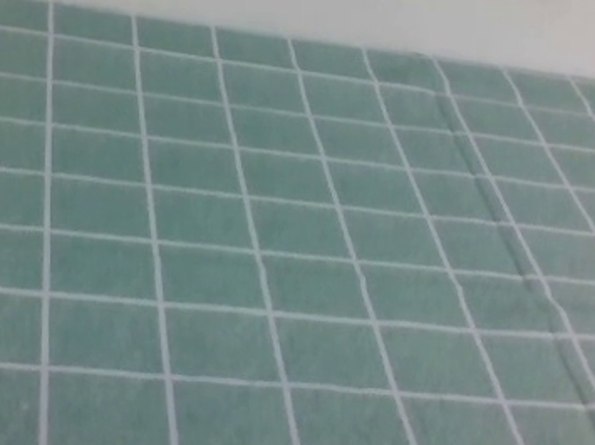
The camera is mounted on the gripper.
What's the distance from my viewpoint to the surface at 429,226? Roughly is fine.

53 centimetres

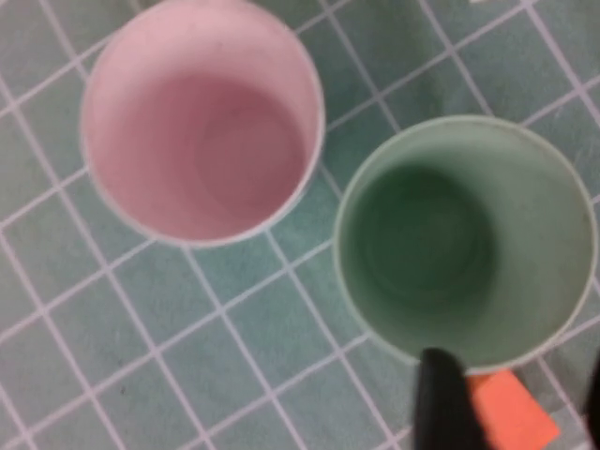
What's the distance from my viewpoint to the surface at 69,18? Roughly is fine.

29 centimetres

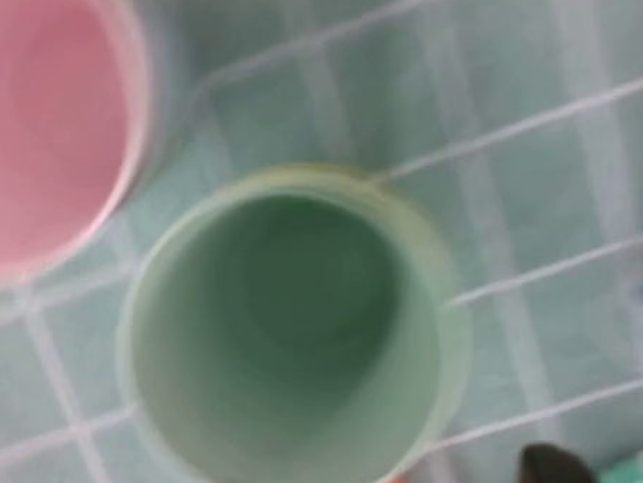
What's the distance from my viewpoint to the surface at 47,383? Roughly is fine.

32 centimetres

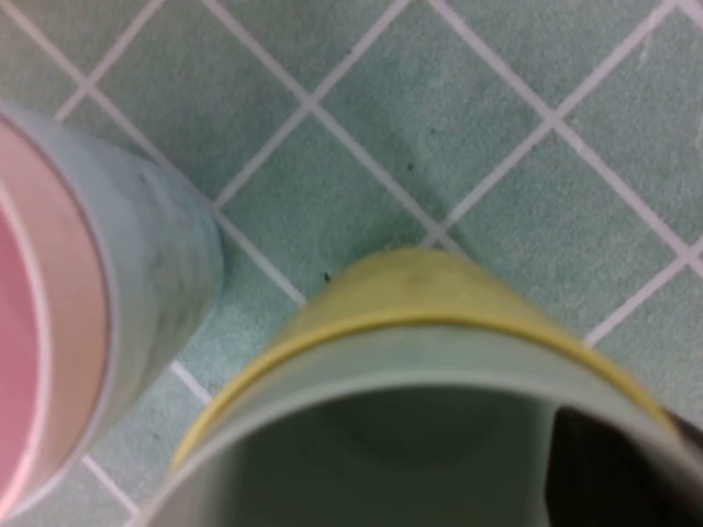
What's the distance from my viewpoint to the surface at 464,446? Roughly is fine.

16 centimetres

